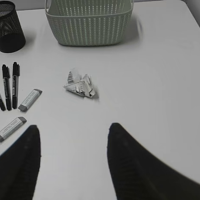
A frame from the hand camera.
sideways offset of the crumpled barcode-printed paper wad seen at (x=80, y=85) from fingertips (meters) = right: 0.02
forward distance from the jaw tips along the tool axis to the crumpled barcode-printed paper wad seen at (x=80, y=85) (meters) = 0.32
